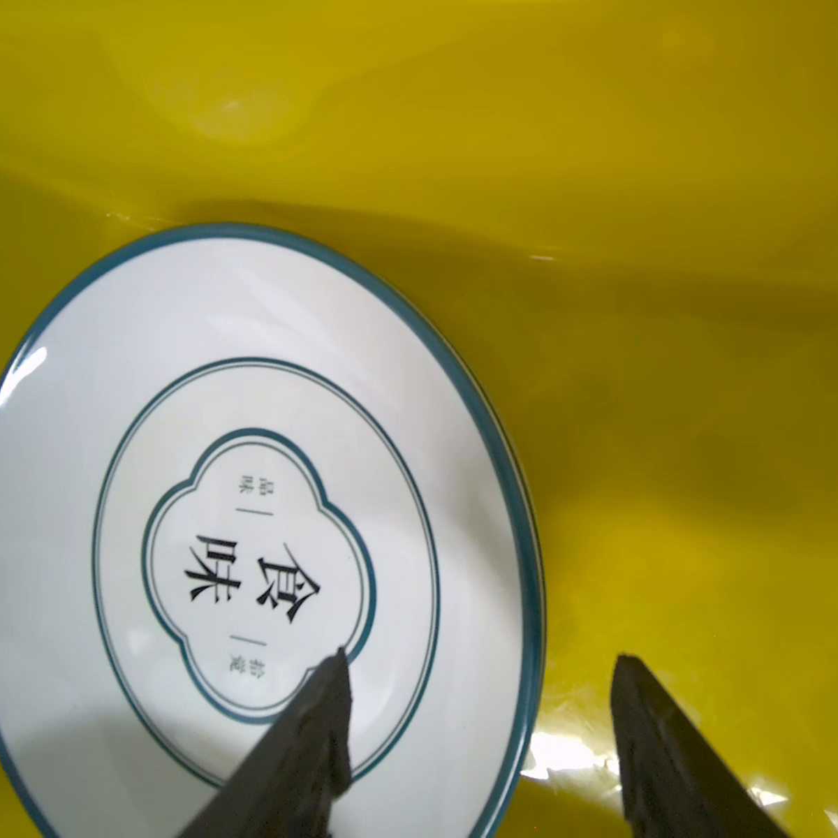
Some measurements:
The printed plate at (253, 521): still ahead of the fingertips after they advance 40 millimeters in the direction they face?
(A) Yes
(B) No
(A)
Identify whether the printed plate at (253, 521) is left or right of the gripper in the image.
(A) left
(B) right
(A)
